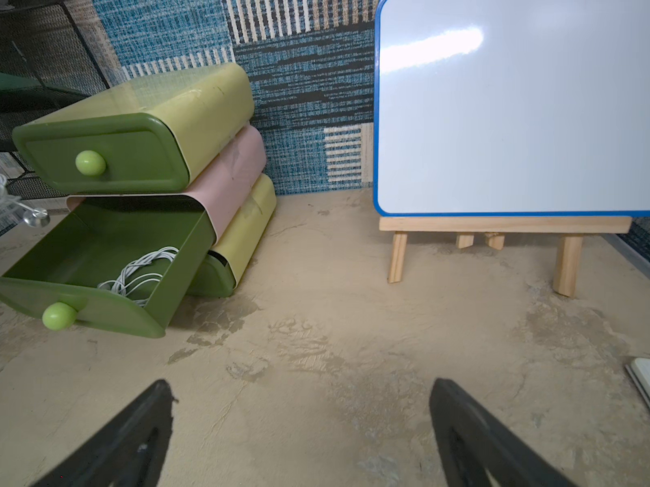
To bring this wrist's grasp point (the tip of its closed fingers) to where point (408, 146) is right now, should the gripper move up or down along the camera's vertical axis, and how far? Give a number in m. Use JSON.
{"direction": "up", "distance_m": 0.148}

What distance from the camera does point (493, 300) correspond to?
33.5 cm

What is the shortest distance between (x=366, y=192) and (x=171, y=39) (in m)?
0.425

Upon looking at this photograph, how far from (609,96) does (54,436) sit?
24.04 inches

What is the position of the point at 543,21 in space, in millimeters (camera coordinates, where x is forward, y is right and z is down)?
(259, 193, -185)

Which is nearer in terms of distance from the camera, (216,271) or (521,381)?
(521,381)

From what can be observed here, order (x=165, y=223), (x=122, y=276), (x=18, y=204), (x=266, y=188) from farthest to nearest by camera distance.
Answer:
(x=266, y=188) → (x=165, y=223) → (x=122, y=276) → (x=18, y=204)

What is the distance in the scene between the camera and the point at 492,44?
26.9 centimetres

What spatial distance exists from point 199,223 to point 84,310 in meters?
0.128

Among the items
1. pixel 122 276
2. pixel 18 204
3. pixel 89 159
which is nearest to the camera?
pixel 18 204

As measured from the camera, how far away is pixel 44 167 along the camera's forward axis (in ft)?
0.911

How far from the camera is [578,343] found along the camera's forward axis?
0.290 m

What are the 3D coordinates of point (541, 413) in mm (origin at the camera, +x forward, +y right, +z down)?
(248, 181, 134)

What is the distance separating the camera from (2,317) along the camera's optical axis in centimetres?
38.2

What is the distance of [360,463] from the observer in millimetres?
228

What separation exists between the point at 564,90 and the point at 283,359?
1.204ft

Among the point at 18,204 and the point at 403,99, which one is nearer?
the point at 18,204

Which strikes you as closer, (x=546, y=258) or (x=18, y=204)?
(x=18, y=204)

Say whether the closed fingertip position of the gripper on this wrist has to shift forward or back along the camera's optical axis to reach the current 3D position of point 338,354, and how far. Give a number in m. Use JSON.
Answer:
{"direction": "forward", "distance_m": 0.204}

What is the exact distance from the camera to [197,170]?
0.915 ft

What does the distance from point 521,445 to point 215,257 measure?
0.314 meters

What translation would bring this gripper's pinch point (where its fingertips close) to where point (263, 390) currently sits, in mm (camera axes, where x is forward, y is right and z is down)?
(181, -56, 90)

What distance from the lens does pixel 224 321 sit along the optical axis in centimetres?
34.3

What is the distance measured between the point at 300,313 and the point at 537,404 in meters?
0.237

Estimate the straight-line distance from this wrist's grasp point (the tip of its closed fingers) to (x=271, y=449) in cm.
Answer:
19.1

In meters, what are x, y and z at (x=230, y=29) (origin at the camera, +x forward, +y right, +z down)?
(0.438, -0.158, -0.331)

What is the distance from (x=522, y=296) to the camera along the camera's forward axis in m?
0.337
